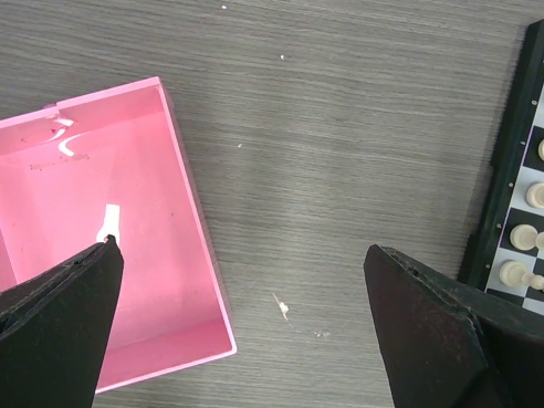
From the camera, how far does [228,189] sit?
32.2 centimetres

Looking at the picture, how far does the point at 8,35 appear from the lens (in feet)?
0.98

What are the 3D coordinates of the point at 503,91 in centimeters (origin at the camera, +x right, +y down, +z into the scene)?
(17.9, -8.7, 33.9)

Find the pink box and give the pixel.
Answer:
[191,210]

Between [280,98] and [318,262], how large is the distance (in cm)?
12.6

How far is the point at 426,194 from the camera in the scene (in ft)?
1.11

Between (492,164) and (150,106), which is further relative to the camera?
(492,164)

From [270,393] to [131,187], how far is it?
7.41 inches

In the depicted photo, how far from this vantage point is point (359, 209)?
33.3 cm

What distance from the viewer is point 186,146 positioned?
1.040 feet

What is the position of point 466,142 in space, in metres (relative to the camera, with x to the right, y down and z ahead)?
(0.149, -0.048, 0.339)

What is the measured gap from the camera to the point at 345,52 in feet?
1.07

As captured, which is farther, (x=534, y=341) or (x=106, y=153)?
(x=106, y=153)

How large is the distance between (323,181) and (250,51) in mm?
110

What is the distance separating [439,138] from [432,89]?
0.04 m

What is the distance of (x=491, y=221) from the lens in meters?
0.33

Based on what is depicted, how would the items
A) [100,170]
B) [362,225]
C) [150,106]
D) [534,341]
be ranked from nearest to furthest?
[534,341]
[150,106]
[100,170]
[362,225]

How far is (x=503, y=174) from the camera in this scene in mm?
327
